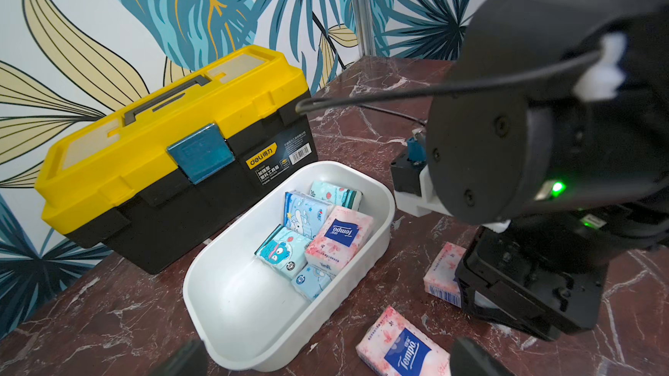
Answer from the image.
[INFO] the pink pocket tissue packet at <408, 361> depth: 0.22 m
[INFO] lateral gap to the pink pocket tissue packet at <408, 361>: right 0.07 m
[INFO] distance from fingertips to the white storage box at <255, 321>: 0.25 m
